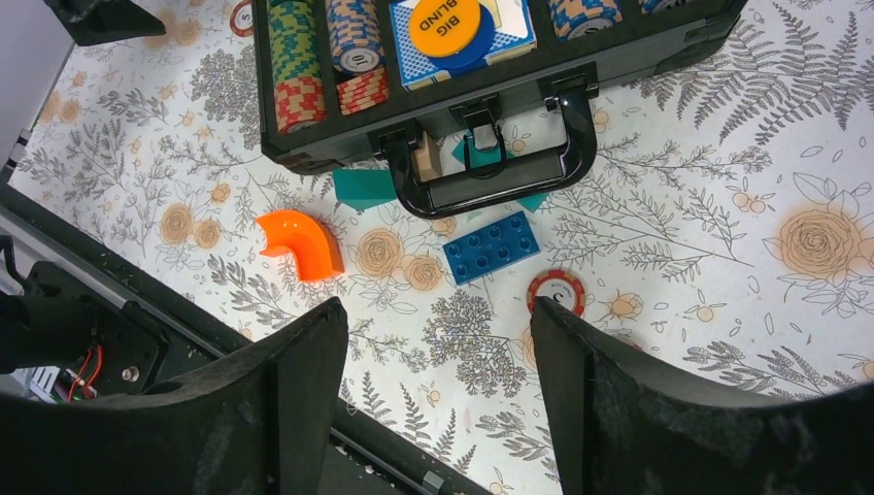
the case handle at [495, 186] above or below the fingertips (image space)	above
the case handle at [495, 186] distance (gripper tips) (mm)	161
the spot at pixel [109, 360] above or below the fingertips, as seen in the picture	below
